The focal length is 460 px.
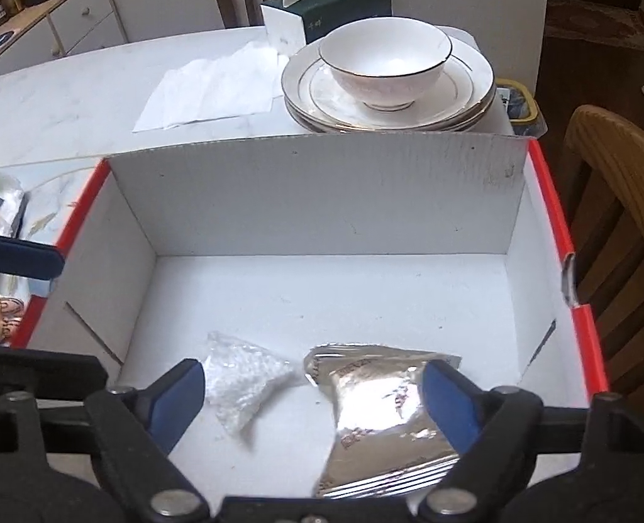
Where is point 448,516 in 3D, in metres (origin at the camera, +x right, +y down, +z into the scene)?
(0.017, 0.033, 0.053)

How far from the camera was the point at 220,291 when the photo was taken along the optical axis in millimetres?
342

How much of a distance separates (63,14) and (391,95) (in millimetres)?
1135

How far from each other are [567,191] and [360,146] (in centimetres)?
34.6

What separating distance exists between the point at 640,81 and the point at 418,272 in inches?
86.12

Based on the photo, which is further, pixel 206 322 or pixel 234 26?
pixel 234 26

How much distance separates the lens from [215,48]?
0.608m

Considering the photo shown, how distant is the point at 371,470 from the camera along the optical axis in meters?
0.225

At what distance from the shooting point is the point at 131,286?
327 millimetres

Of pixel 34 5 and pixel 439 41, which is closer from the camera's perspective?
pixel 439 41

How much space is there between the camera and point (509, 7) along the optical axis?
43.15 inches

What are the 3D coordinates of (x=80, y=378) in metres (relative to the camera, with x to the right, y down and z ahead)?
(-0.085, 0.041, 0.146)

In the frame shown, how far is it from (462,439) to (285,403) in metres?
0.194

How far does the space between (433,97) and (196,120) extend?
0.846ft

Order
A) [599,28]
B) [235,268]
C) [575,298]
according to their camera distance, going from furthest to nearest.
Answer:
[599,28] → [235,268] → [575,298]

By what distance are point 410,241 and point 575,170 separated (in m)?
0.274

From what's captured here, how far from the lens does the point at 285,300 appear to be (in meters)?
0.330

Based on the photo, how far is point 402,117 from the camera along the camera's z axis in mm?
396

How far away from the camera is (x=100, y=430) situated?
0.245 ft

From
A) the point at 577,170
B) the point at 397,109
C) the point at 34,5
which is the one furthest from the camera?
the point at 34,5

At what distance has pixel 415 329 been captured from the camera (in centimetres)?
30.4

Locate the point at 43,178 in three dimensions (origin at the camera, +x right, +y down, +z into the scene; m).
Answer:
(-0.332, -0.099, 0.481)

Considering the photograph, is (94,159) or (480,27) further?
(480,27)
